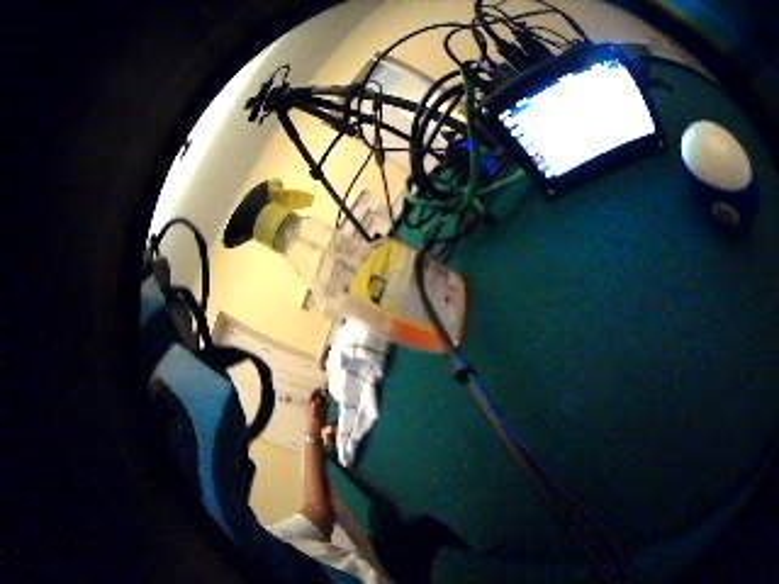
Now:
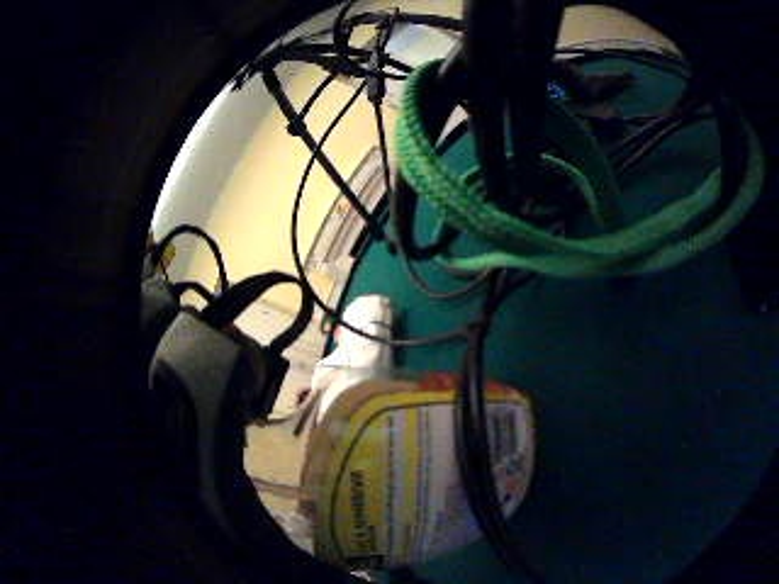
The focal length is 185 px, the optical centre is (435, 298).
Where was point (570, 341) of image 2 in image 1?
[471, 253]
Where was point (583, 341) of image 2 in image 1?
[475, 250]
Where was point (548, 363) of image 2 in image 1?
[463, 265]
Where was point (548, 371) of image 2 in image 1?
[463, 267]
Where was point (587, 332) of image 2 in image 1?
[476, 246]
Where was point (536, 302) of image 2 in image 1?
[459, 248]
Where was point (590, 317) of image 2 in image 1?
[477, 240]
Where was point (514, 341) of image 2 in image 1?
[451, 267]
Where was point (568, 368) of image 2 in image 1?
[470, 261]
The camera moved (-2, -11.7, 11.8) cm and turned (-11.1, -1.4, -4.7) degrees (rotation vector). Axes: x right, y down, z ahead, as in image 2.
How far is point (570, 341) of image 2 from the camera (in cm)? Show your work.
Same point in image 1: (471, 253)
Lens distortion: too large to triangulate
Estimated depth ≈ 8.6 cm
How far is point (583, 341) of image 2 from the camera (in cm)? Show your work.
Same point in image 1: (475, 250)
Lens distortion: too large to triangulate
Estimated depth ≈ 8.1 cm
